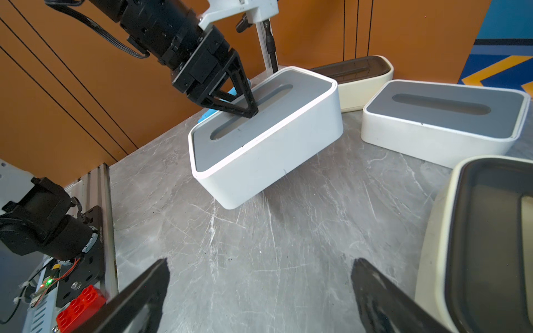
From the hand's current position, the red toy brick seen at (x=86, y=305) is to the left.
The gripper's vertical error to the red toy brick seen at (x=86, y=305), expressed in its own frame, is 0.21 m down.
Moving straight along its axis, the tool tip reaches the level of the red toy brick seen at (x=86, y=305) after 0.09 m.
